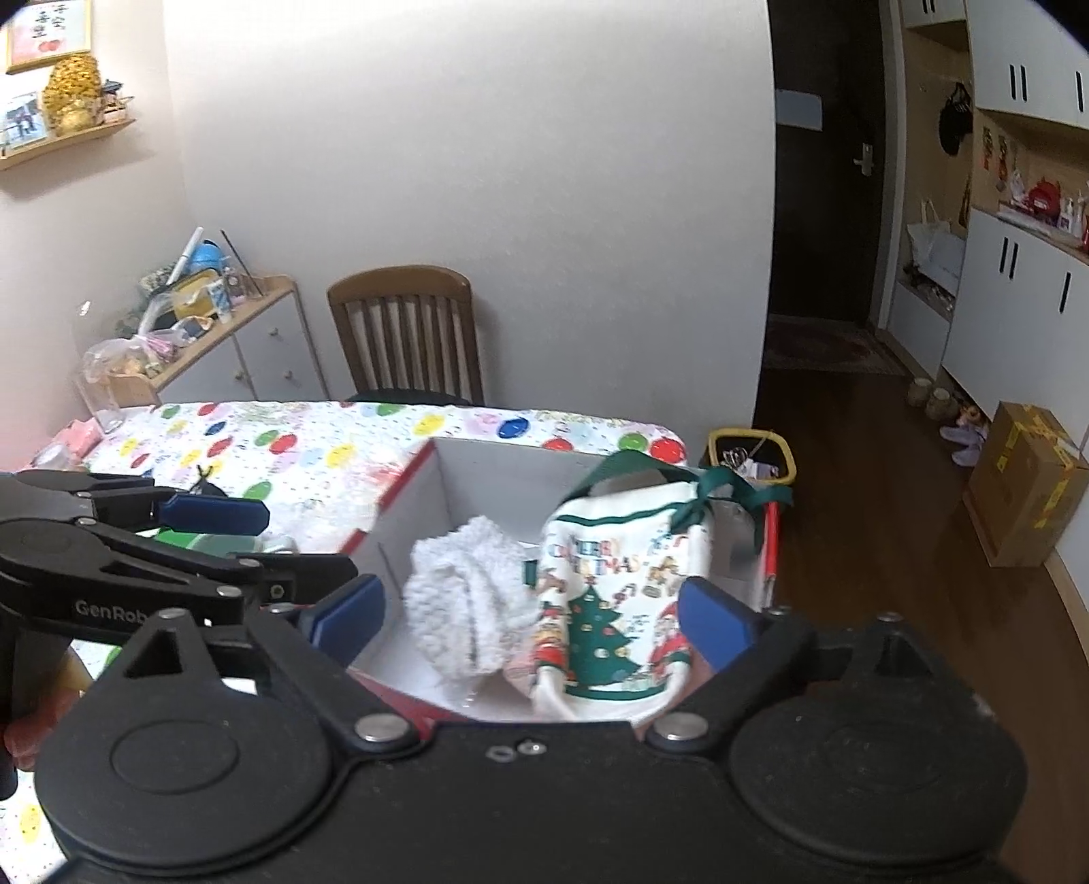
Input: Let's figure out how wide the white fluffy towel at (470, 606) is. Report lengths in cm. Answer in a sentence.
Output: The physical width of the white fluffy towel at (470, 606) comes out to 8.7cm.
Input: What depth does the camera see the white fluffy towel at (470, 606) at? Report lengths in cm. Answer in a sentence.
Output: The camera sees the white fluffy towel at (470, 606) at a depth of 33.3cm.
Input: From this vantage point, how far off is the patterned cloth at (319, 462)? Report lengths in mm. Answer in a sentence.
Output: Along the camera's viewing axis, the patterned cloth at (319, 462) is 600mm out.
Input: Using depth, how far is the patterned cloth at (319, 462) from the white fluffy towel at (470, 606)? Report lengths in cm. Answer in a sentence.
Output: The Euclidean distance from the patterned cloth at (319, 462) to the white fluffy towel at (470, 606) measures 36.5cm.
